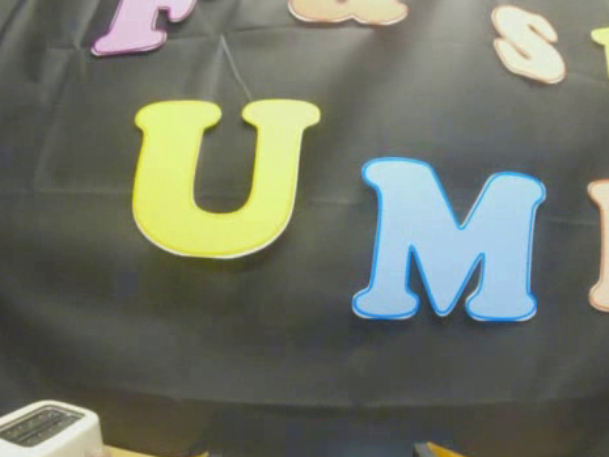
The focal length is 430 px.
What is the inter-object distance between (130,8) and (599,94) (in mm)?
1093

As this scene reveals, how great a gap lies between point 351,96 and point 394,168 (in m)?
0.177

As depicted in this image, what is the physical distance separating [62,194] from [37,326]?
30.0 cm

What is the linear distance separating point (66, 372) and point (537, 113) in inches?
43.99

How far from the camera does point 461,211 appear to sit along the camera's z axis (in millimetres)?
727

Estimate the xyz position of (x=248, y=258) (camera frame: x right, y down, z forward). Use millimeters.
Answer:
(-96, 57, 704)

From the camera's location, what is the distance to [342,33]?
30.05 inches

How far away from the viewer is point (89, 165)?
0.722 m

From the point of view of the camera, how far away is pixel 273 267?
0.705 metres

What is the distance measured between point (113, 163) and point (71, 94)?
0.770ft

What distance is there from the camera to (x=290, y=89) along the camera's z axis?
0.750m

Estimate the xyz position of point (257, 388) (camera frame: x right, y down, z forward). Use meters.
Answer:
(-0.085, 0.319, 0.688)

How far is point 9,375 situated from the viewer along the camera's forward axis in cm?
68.7

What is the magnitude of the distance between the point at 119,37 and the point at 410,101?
65.1 centimetres

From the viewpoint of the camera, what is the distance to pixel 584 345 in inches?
26.63

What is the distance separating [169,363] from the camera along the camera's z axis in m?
0.691

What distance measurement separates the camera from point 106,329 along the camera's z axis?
69.3 centimetres

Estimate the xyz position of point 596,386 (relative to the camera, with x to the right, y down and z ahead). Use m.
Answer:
(0.616, 0.357, 0.661)
